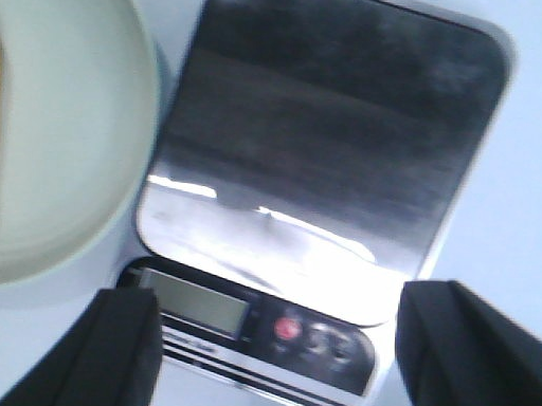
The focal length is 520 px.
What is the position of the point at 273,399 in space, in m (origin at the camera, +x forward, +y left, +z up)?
(0.270, -0.001, -0.099)

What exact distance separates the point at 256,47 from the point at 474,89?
95mm

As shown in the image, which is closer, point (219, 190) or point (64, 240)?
point (219, 190)

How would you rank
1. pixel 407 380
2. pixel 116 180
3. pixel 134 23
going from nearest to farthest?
pixel 407 380 < pixel 134 23 < pixel 116 180

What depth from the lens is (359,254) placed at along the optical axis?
239 millimetres

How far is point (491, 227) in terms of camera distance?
0.269 metres

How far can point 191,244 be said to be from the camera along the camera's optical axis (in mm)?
246

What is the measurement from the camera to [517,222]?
0.268 m

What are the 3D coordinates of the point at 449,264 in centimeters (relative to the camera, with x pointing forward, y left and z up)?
(27.4, -9.3, -3.2)

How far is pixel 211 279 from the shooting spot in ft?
0.856

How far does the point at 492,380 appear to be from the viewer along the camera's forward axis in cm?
8.5

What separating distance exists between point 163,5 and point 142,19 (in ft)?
0.114

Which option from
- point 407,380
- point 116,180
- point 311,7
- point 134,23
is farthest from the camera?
point 116,180

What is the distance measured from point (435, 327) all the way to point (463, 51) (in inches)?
6.21

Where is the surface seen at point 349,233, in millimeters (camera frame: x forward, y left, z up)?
(238, -36, -14)

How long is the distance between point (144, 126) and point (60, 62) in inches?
2.49

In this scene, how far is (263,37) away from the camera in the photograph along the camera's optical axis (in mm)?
226

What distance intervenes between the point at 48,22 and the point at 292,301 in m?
0.188

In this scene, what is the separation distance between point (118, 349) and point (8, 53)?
0.237 metres

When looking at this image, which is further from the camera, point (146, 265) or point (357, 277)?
point (146, 265)

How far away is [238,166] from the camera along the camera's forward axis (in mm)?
237

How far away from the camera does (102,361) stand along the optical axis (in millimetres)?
87
